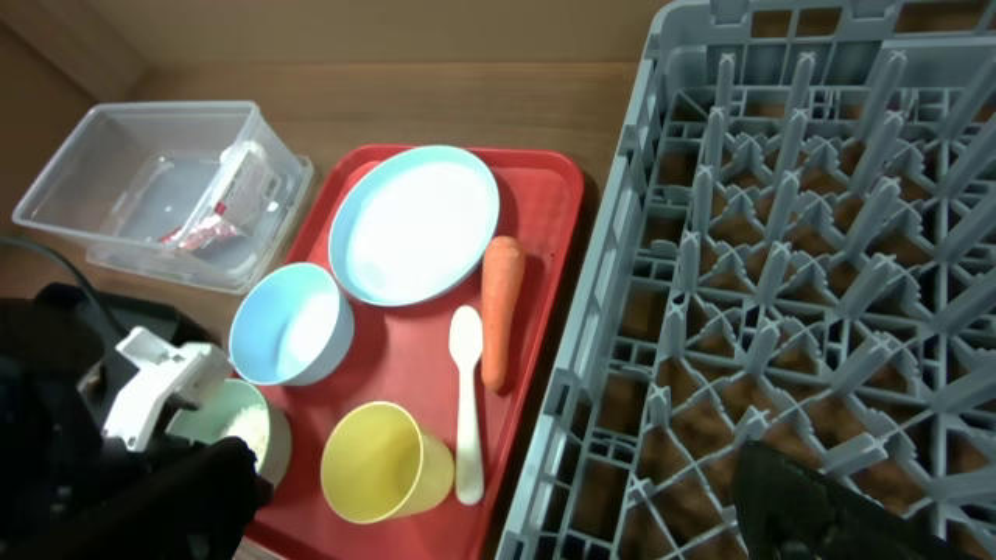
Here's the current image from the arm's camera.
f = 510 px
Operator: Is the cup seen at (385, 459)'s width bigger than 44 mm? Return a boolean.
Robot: true
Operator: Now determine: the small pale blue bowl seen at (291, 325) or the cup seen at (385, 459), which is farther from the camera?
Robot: I'd go with the small pale blue bowl.
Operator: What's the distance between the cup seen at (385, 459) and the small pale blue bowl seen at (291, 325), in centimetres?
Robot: Best guess: 20.5 cm.
